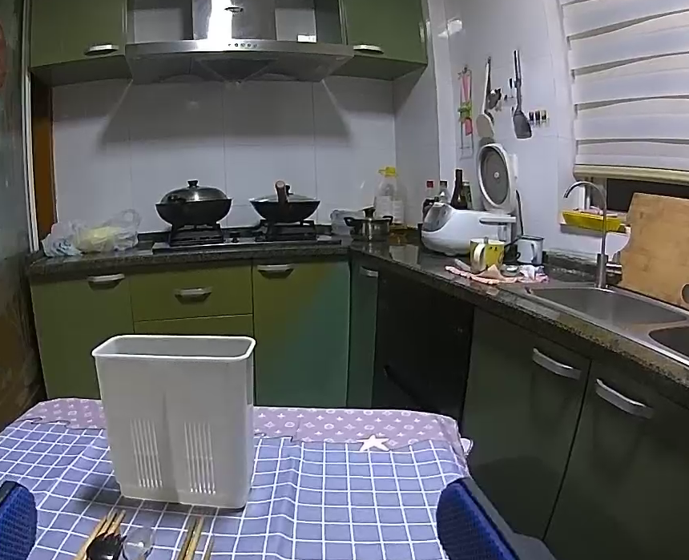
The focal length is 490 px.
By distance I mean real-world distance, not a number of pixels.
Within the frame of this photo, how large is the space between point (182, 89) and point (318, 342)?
1.369 metres

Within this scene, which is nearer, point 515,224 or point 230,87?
point 515,224

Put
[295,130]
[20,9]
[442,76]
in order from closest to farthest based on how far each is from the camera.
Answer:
[20,9] < [442,76] < [295,130]

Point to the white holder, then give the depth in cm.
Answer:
(178, 420), 40.6 cm

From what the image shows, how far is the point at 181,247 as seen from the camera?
6.089 feet

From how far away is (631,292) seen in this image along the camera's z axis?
1208 mm

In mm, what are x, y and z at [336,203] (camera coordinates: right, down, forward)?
(-31, -390, 2525)

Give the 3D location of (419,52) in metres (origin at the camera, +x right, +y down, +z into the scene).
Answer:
(0.398, -1.069, 2.147)

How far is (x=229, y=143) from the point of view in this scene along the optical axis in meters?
2.305

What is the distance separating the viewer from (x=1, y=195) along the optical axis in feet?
4.679

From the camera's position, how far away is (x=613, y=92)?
1.363m

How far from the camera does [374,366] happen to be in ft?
5.969

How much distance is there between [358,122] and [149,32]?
115.1cm

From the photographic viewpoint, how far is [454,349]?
1.272 meters

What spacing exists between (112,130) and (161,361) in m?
2.107

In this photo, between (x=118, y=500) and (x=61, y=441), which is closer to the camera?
(x=118, y=500)

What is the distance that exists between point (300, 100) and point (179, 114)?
59.9cm

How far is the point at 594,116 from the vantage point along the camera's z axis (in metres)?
1.464
